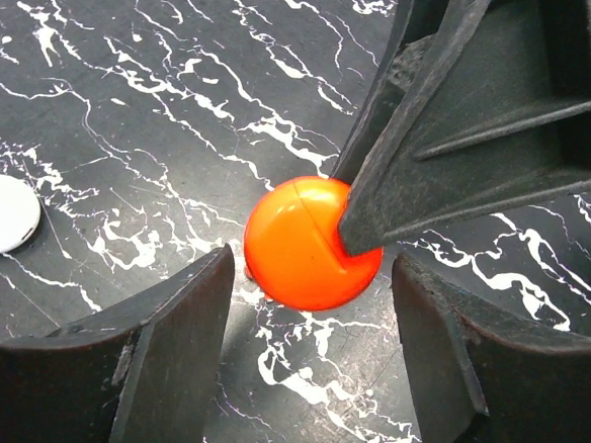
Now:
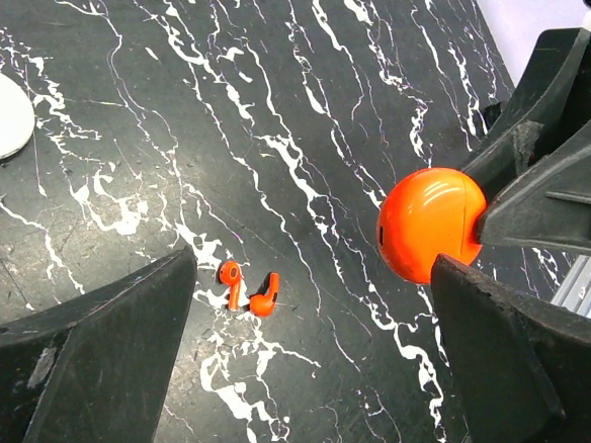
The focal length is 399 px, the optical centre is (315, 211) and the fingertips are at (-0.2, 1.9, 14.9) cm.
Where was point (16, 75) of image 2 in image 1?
[18, 171]
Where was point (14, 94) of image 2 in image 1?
[15, 186]
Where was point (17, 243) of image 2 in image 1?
[60, 304]
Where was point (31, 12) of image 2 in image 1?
[14, 116]
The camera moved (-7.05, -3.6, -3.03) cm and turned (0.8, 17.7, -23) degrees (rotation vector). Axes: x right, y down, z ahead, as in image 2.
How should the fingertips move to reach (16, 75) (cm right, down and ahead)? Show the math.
In image 1: (18, 171)
Lens distortion: small
Corrected for the turn = (18, 171) rotated by (-0.8, -17.7, 23) degrees = (-175, -19)
Disparity in x = -175 − 16 = -191 px
Pixels from centre = -175 − 315 = -490 px
Depth = (focal length × move right − pixels from centre × move ahead) ÷ disparity = (399 × (-7.05) − (-490) × (-3.03)) ÷ (-191) = (-2812.95 − 1484.7) ÷ (-191) = -4297.65 ÷ (-191) = 22.5 cm
Right of the camera ≈ -17.2 cm
Down from the camera ≈ -7.8 cm
From the fingertips = (right, down, depth) − fingertips = (-17.2, -7.8, 22.5) − (-0.2, 1.9, 14.9) = (-17.0, -9.7, 7.6) cm
Between the fingers? no
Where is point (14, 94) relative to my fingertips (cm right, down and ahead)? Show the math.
In image 1: (15, 186)
Lens distortion: small
Corrected for the turn = (15, 186) rotated by (-0.8, -17.7, 23) degrees = (-189, -3)
Disparity in x = -189 − 14 = -203 px
Pixels from centre = -189 − 315 = -504 px
Depth = (focal length × move right − pixels from centre × move ahead) ÷ disparity = (399 × (-7.05) − (-504) × (-3.03)) ÷ (-203) = (-2812.95 − 1527.12) ÷ (-203) = -4340.07 ÷ (-203) = 21.4 cm
Right of the camera ≈ -16.4 cm
Down from the camera ≈ -6.4 cm
From the fingertips = (right, down, depth) − fingertips = (-16.4, -6.4, 21.4) − (-0.2, 1.9, 14.9) = (-16.2, -8.3, 6.5) cm
Between the fingers? no
